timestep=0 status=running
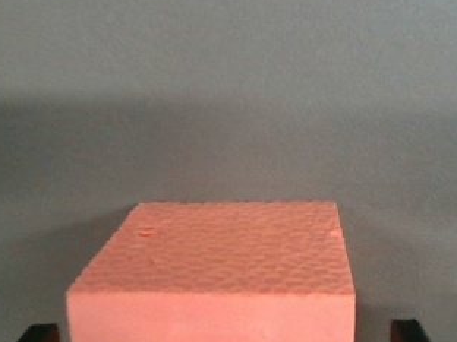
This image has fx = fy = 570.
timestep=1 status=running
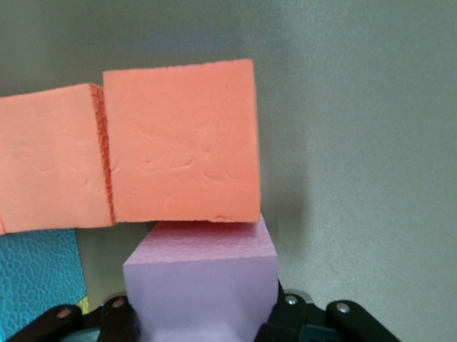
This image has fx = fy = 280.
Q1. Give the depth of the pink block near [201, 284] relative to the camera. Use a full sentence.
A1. The pink block near [201, 284] sits 4.1 inches from the camera.

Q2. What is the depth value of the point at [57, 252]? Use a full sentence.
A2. From the lens, the point at [57, 252] is about 6.4 inches away.

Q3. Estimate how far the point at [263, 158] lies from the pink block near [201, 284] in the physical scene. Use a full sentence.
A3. The straight-line distance between the pink block near [201, 284] and the point at [263, 158] is 3.2 inches.

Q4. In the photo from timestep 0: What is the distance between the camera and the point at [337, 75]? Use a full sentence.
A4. Along the camera's viewing axis, the point at [337, 75] is 6.3 inches out.

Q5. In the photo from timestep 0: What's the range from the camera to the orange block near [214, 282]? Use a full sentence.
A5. The orange block near [214, 282] is at a depth of 4.7 inches.

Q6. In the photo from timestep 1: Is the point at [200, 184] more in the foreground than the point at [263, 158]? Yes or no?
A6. Yes.

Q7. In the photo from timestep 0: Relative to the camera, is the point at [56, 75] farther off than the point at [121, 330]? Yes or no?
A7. Yes.

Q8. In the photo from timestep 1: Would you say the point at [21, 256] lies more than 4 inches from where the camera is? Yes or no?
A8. Yes.

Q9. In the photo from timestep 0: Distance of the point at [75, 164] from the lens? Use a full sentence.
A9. By my estimate, the point at [75, 164] is 6.9 inches from the camera.

